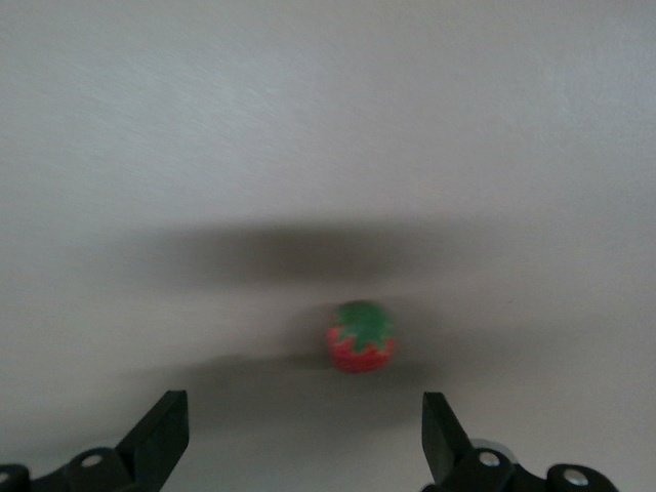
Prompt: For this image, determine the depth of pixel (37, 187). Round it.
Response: 17 centimetres.

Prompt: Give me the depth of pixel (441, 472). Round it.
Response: 12 centimetres.

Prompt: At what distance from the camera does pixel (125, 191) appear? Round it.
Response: 17 centimetres.

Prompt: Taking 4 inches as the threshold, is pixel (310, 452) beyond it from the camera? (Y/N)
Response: Y.

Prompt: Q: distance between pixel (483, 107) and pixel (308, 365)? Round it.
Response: 15 centimetres.

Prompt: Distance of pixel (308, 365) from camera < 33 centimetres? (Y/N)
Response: Y.

